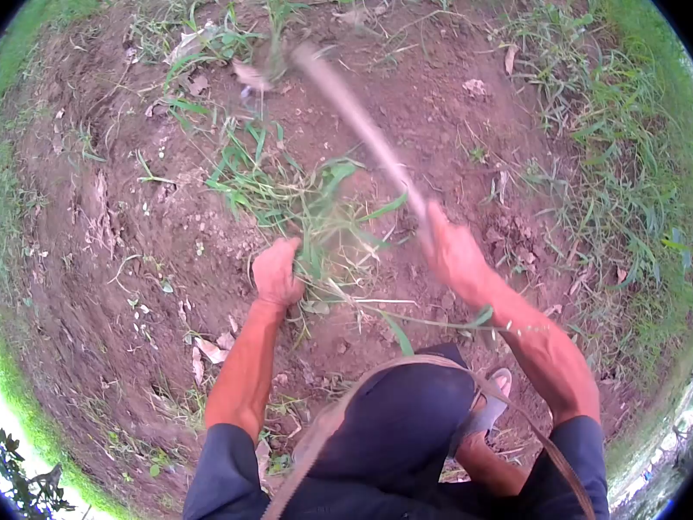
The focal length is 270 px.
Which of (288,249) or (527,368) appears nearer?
(527,368)

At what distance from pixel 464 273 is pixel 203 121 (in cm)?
54.3

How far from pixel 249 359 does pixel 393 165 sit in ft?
1.205

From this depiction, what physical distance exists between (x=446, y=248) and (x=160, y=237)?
514 mm

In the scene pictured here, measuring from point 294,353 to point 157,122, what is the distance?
1.978ft

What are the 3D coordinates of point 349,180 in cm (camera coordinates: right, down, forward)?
(0.6, -14.5, 46.9)

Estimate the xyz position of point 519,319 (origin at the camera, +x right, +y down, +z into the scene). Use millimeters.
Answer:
(217, 73, 277)

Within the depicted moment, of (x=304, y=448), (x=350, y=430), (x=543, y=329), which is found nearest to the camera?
(x=543, y=329)

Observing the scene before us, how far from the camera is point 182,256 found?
451mm

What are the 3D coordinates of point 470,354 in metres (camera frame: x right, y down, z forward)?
(0.287, 0.215, 0.539)

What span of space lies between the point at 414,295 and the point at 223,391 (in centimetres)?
37.7

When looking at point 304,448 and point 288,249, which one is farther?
point 304,448

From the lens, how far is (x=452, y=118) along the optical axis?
423mm

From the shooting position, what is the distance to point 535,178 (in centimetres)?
44.8

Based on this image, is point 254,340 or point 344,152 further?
point 344,152

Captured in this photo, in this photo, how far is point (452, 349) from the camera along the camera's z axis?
356 mm

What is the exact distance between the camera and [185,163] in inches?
16.51

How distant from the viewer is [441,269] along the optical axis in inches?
13.89

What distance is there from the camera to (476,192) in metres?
0.466

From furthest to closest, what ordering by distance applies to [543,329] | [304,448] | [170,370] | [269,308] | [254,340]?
[170,370] → [304,448] → [269,308] → [254,340] → [543,329]

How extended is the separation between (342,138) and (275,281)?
0.925ft

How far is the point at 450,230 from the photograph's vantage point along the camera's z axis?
1.133ft

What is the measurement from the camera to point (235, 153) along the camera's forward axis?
0.444 metres
